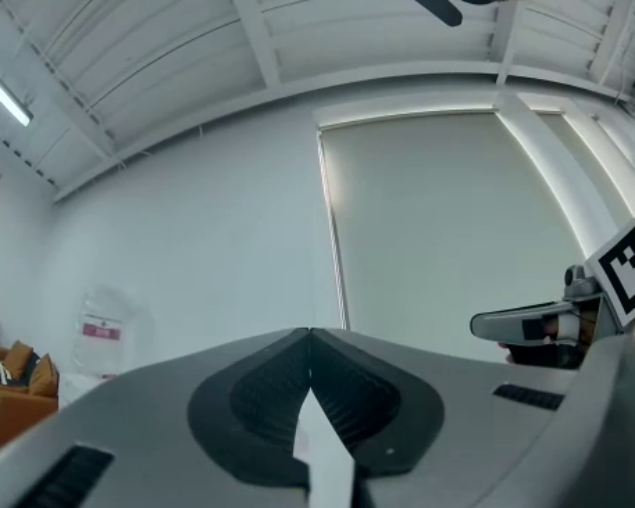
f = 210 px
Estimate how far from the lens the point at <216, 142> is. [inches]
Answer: Maybe 55.8 in.
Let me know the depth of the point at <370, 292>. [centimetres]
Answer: 97.9 cm from the camera.
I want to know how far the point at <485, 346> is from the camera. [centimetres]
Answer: The camera is 77.9 cm from the point at <485, 346>.
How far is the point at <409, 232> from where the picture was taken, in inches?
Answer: Depth: 41.5 in.
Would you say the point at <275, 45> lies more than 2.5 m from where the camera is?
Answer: no
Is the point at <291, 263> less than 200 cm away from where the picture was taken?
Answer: yes
